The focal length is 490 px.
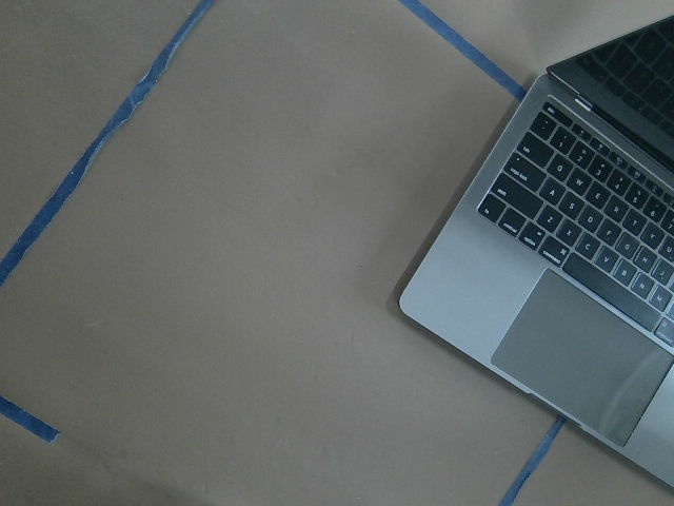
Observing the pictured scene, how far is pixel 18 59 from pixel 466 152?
0.317 m

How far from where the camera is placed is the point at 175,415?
0.342 meters

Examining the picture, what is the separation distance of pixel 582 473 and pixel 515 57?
332mm

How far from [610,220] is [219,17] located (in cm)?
33.1

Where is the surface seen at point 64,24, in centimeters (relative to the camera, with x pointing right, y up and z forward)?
(-18.3, 15.5, 32.7)

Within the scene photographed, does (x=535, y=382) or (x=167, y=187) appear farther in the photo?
(x=535, y=382)

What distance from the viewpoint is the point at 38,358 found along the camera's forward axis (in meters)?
0.328

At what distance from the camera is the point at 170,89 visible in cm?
33.7

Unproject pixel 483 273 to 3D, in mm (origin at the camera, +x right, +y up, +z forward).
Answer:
(111, -13, 371)

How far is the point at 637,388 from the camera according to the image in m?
0.392

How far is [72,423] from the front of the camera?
33.2 cm

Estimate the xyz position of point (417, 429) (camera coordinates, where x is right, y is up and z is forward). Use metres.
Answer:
(0.060, -0.131, 0.369)

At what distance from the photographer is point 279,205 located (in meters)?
0.350

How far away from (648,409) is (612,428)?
34mm

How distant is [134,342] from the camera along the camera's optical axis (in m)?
0.337

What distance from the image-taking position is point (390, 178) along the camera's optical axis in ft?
1.186

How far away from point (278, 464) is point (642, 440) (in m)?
0.292

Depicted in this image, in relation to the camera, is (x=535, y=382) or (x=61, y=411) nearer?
(x=61, y=411)

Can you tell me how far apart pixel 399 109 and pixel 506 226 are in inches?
4.69

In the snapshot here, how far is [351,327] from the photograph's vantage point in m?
0.359

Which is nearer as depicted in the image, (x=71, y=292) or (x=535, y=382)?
(x=71, y=292)
